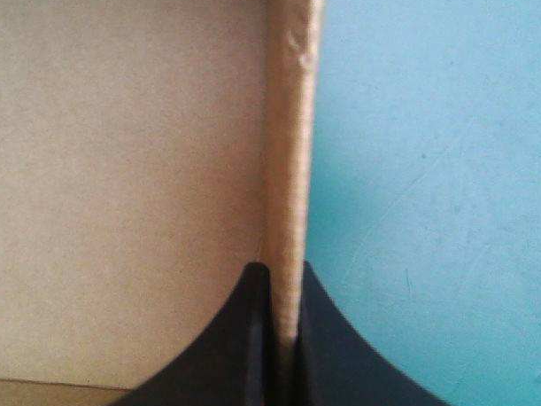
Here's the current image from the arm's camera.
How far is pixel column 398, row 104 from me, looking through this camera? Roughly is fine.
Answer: 18 centimetres
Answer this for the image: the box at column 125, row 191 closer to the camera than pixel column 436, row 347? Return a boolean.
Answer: True
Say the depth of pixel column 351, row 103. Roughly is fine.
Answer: 18 centimetres
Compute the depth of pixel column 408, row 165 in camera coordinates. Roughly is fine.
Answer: 18 centimetres
